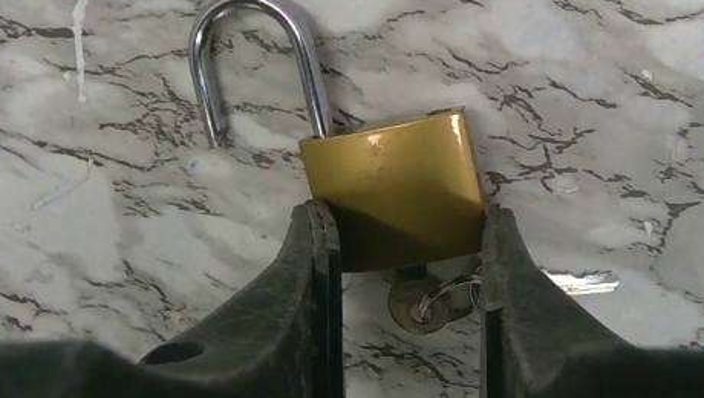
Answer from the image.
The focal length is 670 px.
Input: How far apart are the small silver key located at (427,302) and the point at (306,184) in real space, point to point (mm)? Leave out the unit.
Output: 39
Input: Which of these two is further from the camera: the small silver key located at (427,302), the point at (117,326)?
Output: point at (117,326)
Input: Estimate how far from the lens the point at (101,265) is. Use mm. Leave out the unit.
Output: 173
Input: Tell me the distance from the viewpoint to the padlock located at (394,181). Use mm. Leave out the unit.
Output: 141
Input: Report the depth value at the point at (242,3). Use mm. Leave out the unit.
Output: 149
Input: How much distance separates the camera from the point at (63,247) (mm)? Leave out the unit.
Output: 174
Input: Measure the point at (117,326) to the padlock located at (394,181), straight line. Use mm. Leave out the unit.
Output: 83
